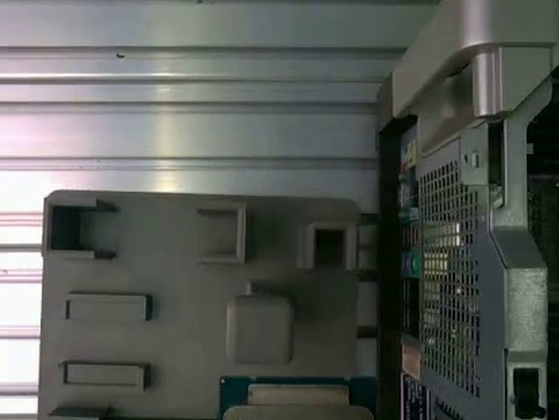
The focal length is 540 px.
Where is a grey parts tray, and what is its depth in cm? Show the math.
Location: (176, 292)
Edge pixels: (40, 340), (357, 350)
Apparent size = sqrt((357 - 40)**2 + (350 - 340)**2) = 317 px
Physical size ~ 21.9 cm
Depth = focal length * physical size / apparent size = 540 * 21.9 / 317 = 37.3 cm
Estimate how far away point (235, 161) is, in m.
0.378
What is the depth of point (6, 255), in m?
0.375
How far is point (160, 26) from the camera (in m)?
0.380
